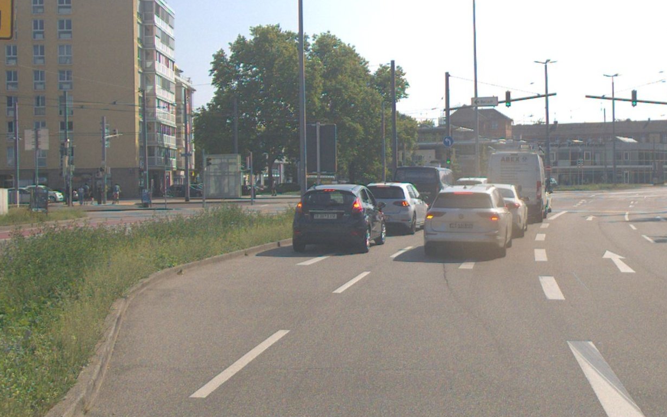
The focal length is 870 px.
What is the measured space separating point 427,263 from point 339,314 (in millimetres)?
6713

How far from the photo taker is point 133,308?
10.9m

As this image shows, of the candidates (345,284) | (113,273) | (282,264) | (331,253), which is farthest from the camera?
(331,253)

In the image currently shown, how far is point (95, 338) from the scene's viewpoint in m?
7.02

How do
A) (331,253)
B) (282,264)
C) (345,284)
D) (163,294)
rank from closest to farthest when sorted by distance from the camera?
(163,294) → (345,284) → (282,264) → (331,253)

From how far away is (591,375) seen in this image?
22.4 feet

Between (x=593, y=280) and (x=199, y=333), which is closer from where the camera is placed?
(x=199, y=333)

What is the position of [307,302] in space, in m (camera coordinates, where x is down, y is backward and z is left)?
(1.15, -11.26, 0.32)

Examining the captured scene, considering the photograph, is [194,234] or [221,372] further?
[194,234]

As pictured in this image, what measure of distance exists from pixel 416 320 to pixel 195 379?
353 centimetres

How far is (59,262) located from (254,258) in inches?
263

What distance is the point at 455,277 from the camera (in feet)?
45.5

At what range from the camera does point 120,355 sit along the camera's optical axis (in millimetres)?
7921

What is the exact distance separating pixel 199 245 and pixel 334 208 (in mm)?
3841

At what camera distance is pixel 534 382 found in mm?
6749

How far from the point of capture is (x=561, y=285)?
513 inches

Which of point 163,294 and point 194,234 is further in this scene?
point 194,234

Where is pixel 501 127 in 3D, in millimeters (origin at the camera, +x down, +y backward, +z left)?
(-4328, -48499, -9436)

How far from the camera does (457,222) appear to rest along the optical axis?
17462mm

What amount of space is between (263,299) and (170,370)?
4204 mm

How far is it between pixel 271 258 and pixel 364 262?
1909 millimetres

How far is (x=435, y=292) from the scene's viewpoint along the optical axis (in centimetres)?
1206

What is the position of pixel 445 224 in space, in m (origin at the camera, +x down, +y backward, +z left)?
(0.32, -17.73, -2.28)
